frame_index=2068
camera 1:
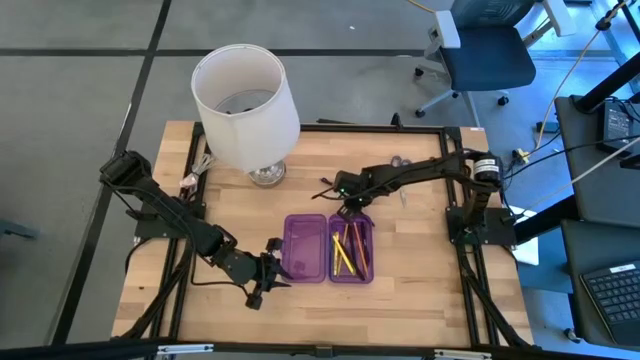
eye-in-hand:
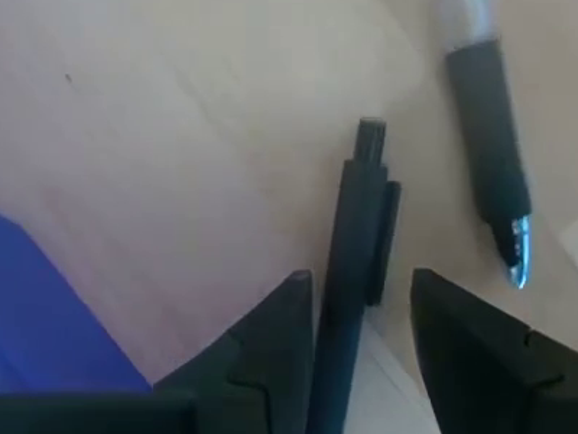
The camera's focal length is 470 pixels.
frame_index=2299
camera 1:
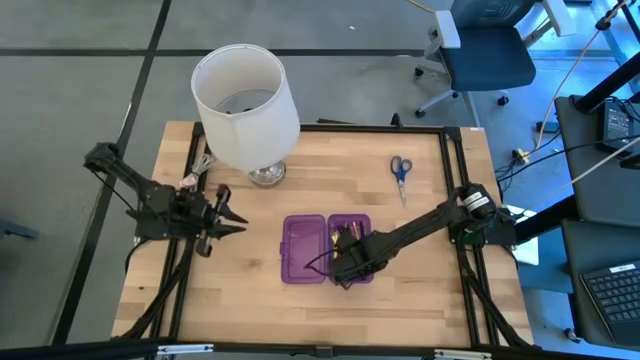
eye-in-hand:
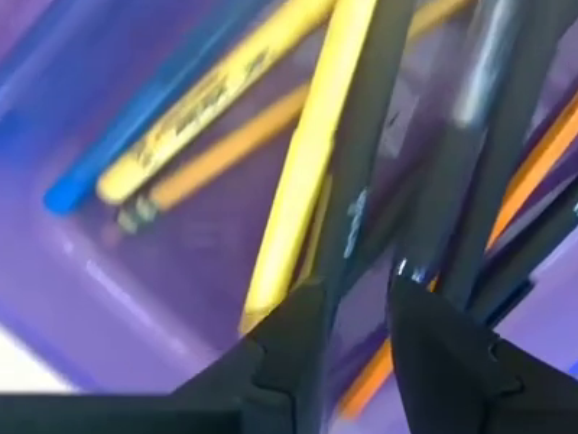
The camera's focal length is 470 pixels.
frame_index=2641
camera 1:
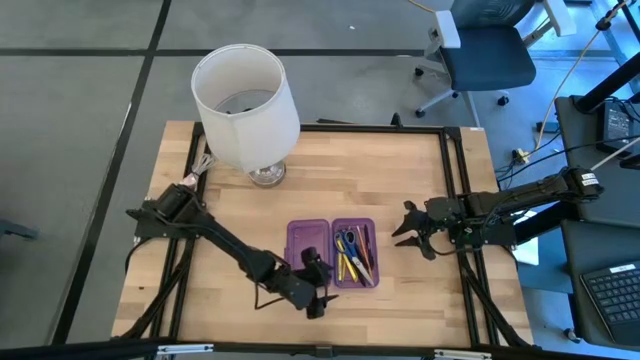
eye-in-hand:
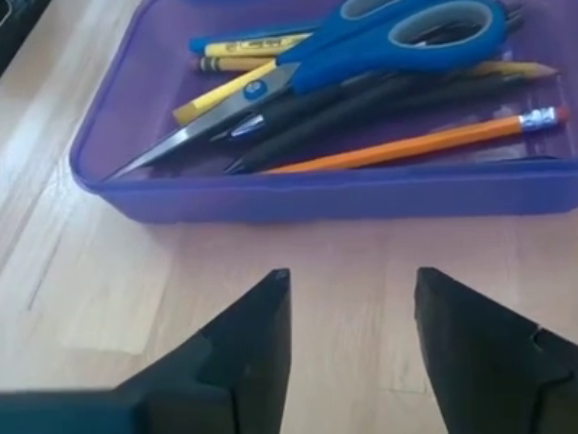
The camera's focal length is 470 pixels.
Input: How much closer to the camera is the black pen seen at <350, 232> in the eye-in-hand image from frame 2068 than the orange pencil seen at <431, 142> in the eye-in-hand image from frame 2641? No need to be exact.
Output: 9cm
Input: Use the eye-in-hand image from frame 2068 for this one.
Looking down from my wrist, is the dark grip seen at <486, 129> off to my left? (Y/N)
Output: N
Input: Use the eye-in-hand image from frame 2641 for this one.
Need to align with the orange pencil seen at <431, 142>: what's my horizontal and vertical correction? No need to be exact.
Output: right 4cm / up 2cm
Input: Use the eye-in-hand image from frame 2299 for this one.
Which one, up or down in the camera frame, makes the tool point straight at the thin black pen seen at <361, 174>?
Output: up
